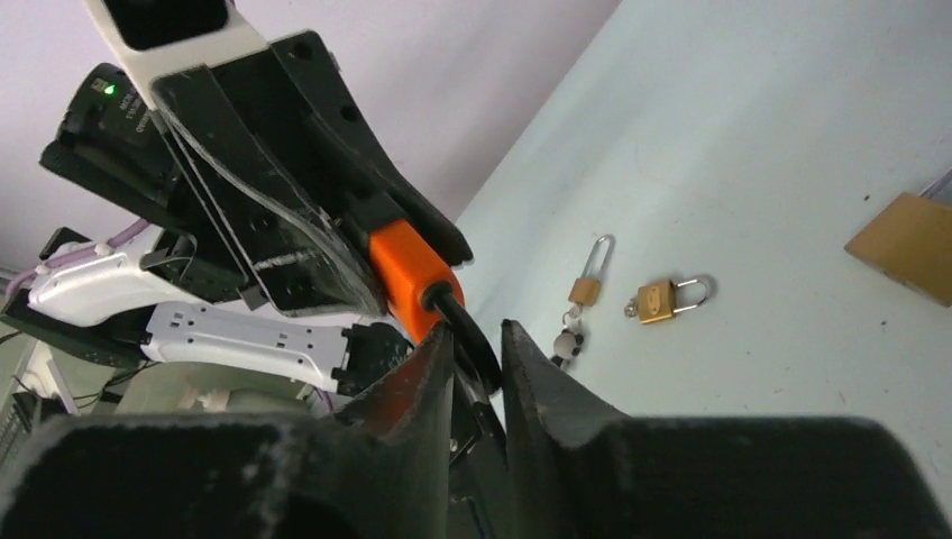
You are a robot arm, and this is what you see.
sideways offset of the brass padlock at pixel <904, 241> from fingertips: 0.271m to the right
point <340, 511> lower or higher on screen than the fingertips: lower
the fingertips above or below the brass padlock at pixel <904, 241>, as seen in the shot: below
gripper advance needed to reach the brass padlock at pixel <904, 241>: 0.126m
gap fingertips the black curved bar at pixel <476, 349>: 0.017m
